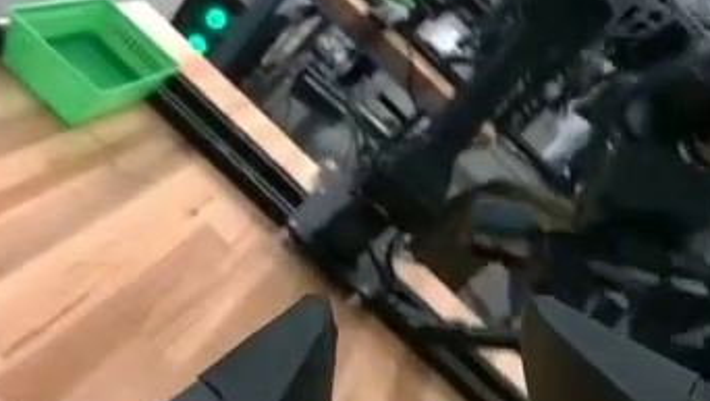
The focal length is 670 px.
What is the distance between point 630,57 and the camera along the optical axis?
0.441m

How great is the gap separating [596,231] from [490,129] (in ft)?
1.068

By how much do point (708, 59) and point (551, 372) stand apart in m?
0.332

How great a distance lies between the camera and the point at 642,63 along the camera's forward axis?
17.18 inches

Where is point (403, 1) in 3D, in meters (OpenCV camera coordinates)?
(0.138, -0.560, 1.897)

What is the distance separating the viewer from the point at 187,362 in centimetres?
53.9

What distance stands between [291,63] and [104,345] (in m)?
2.472

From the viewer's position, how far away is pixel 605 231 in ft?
1.228

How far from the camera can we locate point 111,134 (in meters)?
0.672

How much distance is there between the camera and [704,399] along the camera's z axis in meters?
0.070

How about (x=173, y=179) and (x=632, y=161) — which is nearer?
(x=632, y=161)

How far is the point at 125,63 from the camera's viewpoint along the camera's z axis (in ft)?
2.443

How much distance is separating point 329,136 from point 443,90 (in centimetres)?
125.9

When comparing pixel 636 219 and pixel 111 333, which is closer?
pixel 636 219

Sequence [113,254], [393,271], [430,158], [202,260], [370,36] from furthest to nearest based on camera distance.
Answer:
[370,36] → [393,271] → [430,158] → [202,260] → [113,254]

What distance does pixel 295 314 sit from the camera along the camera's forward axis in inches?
3.77

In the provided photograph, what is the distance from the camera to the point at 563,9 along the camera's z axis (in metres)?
0.648

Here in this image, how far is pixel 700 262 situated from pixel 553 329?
318mm

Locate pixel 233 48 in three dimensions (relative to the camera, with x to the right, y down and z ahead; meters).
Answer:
(-0.337, -0.421, 1.889)

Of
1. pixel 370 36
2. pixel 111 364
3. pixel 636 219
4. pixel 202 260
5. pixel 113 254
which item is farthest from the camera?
pixel 370 36

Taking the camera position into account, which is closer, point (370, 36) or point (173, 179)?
point (173, 179)

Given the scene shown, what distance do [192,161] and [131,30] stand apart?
156 millimetres

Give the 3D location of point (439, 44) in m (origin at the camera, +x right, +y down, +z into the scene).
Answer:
(0.240, -0.443, 1.920)
